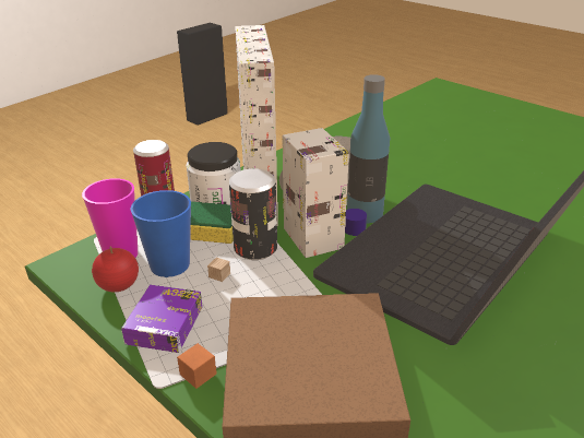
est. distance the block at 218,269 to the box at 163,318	0.121 m
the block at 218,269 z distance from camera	0.821 m
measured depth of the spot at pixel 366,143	0.887 m
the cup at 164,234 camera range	0.792 m
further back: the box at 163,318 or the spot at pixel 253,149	the spot at pixel 253,149
